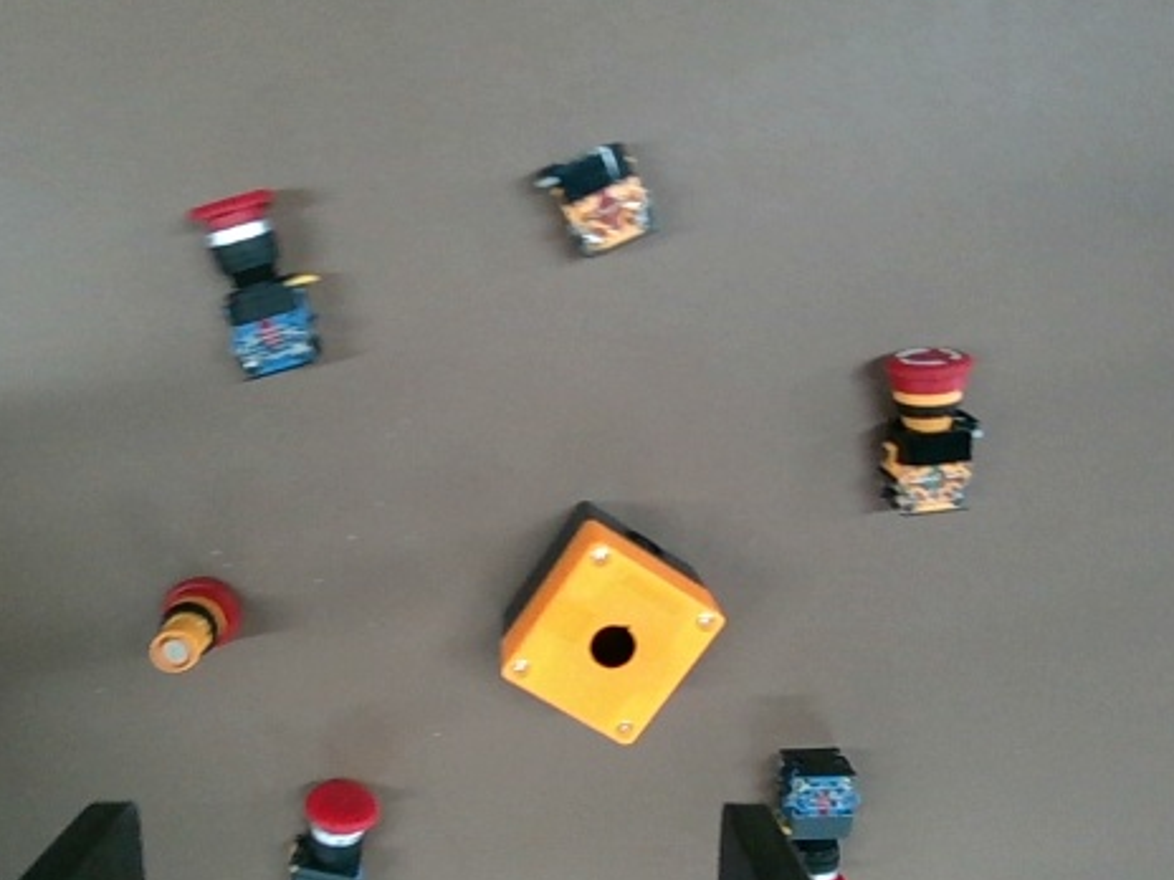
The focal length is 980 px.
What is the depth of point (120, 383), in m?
0.465
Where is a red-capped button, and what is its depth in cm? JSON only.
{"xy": [340, 805], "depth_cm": 51.4}
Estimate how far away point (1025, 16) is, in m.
0.428
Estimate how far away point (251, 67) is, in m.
0.427
